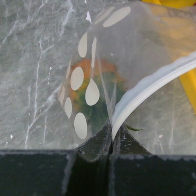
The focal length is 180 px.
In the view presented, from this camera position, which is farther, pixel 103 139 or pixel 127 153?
pixel 103 139

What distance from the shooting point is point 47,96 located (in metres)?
0.35

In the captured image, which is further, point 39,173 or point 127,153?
point 127,153

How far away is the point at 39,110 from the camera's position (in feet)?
1.15

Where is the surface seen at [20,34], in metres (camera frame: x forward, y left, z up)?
(0.367, 0.149, 0.124)

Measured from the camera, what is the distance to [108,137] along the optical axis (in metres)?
0.10

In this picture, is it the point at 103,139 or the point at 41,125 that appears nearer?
the point at 103,139

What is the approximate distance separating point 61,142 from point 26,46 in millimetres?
199

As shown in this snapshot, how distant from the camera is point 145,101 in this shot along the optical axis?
36.8cm

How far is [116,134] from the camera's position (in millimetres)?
101

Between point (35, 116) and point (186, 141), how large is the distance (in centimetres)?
31.4

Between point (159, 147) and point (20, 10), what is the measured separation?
1.302 ft

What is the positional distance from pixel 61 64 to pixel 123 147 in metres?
0.31

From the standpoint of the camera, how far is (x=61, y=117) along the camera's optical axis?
1.151 ft

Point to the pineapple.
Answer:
(93,96)

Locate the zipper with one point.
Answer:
(179, 67)

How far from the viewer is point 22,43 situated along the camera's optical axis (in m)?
0.36

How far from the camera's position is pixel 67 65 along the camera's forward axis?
36.5cm

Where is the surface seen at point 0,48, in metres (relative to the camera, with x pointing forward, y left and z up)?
(0.361, 0.181, 0.094)
